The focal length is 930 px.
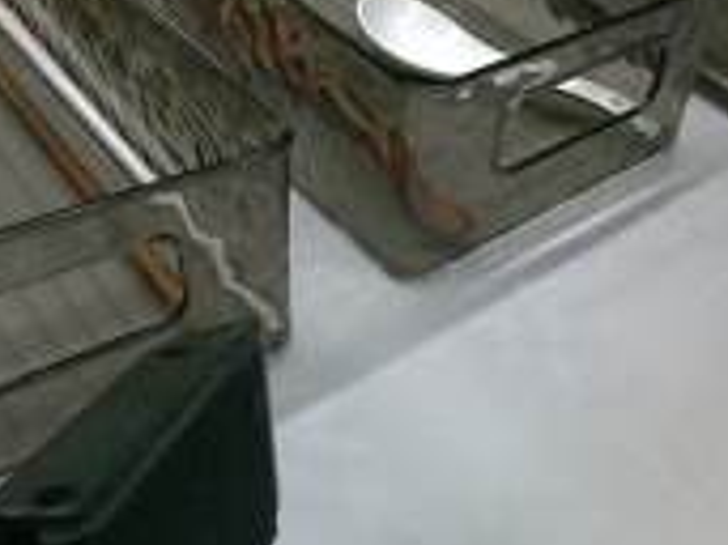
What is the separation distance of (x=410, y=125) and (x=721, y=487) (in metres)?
0.138

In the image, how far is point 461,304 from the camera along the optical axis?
1.005 feet

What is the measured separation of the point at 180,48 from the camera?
282 millimetres

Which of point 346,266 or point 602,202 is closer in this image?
point 346,266

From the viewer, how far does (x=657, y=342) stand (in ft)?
0.968

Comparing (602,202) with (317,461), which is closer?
(317,461)

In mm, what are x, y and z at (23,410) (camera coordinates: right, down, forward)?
(-81, 34, 244)

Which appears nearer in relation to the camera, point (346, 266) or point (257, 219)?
point (257, 219)

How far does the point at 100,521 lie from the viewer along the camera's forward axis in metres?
0.067

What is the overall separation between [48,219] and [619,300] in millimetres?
182

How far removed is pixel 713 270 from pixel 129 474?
287 mm

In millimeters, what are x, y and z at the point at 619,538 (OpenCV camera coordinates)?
(69, 73, 242)

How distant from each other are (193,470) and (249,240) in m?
0.174

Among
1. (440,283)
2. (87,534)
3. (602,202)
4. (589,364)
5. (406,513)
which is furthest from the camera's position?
(602,202)

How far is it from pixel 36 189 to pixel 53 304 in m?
0.056

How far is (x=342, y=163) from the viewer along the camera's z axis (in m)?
0.311

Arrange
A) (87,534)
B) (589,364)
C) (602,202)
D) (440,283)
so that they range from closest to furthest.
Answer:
(87,534)
(589,364)
(440,283)
(602,202)

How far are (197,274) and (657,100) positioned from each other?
7.46 inches

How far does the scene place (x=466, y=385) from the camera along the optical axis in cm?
28.2

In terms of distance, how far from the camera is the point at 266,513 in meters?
0.098

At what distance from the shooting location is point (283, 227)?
25.8cm

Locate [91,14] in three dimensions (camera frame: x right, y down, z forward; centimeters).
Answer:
(-8.9, -8.7, 33.7)

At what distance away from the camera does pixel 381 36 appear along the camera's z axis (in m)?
0.384
